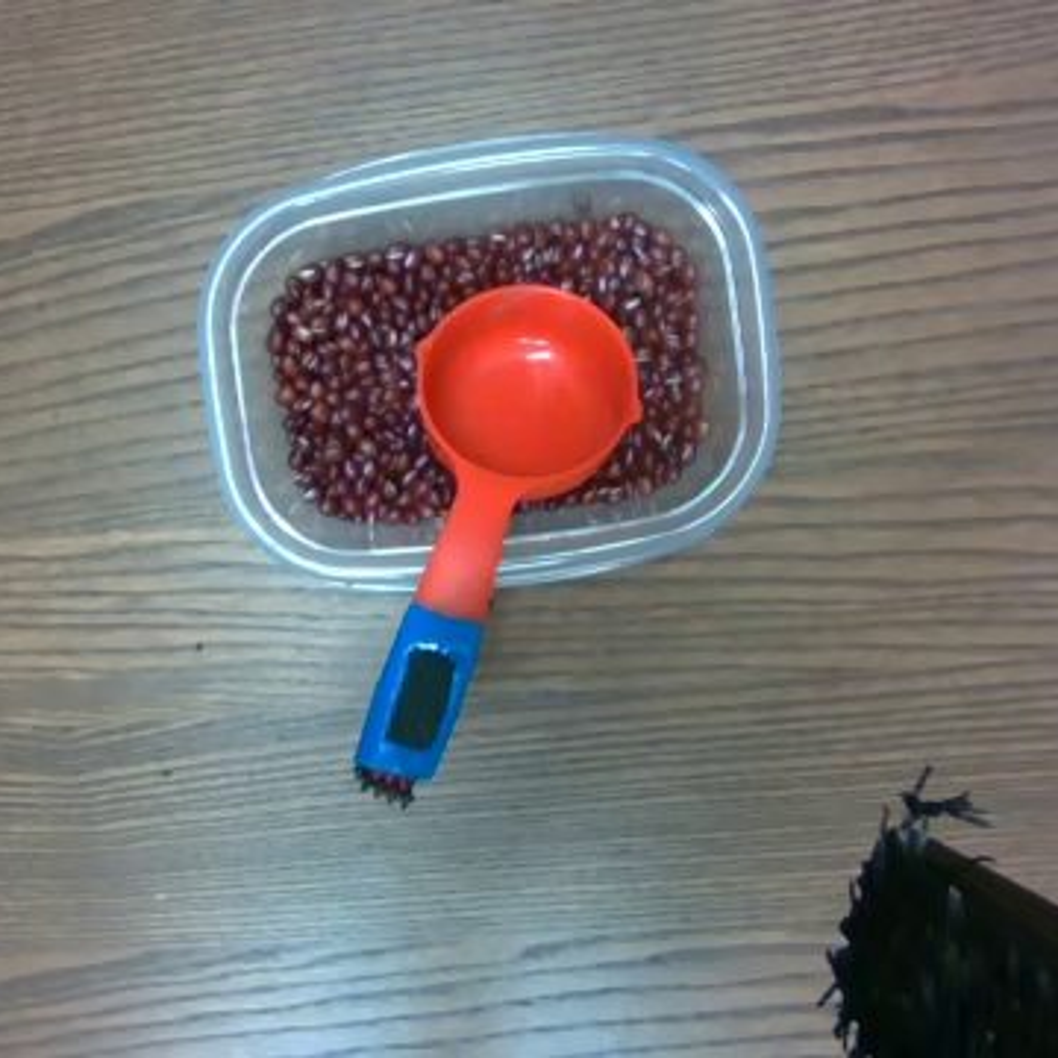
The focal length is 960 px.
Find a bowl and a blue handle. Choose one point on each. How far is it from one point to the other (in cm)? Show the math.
Bowl: at (471, 189), depth ≈ 26.7 cm
Blue handle: at (439, 642), depth ≈ 25.9 cm
Offset in the image plane ≈ 12.6 cm
Depth offset = 26.7 - 25.9 = 0.8 cm
Total distance = sqrt(offset in the image plane^2 + depth offset^2) = sqrt(12.6^2 + 0.8^2) = 12.6 cm
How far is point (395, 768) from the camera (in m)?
0.253
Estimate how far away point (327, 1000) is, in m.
0.362
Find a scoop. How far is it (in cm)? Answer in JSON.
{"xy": [521, 357], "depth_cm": 28.8}
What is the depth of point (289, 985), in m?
0.364
